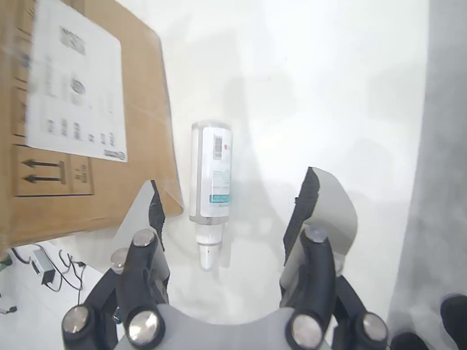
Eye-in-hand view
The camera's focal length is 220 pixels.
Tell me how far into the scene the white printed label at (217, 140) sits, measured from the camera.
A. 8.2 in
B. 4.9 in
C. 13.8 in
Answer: A
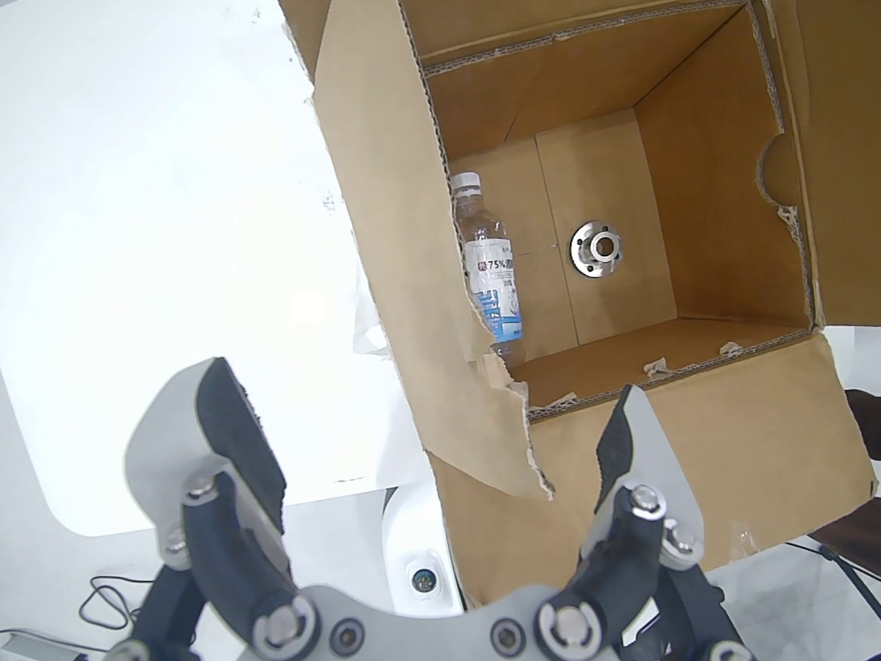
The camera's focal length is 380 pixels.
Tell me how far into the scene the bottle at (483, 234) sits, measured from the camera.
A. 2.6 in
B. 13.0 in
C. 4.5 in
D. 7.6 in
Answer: B
